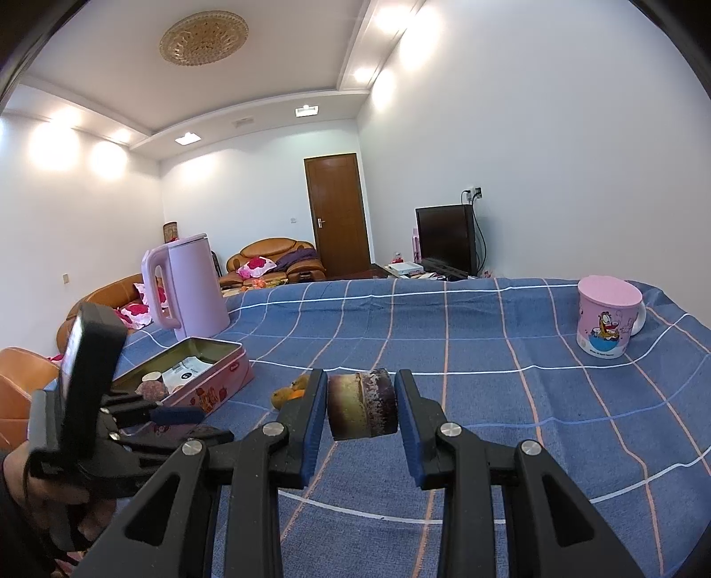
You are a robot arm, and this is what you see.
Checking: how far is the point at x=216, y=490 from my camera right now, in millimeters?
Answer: 61
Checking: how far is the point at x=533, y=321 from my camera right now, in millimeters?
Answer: 352
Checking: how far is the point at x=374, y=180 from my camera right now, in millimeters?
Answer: 3653
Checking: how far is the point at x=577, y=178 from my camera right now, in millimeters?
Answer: 768
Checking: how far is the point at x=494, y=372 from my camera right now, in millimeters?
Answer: 278
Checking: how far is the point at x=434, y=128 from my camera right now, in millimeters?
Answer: 1768
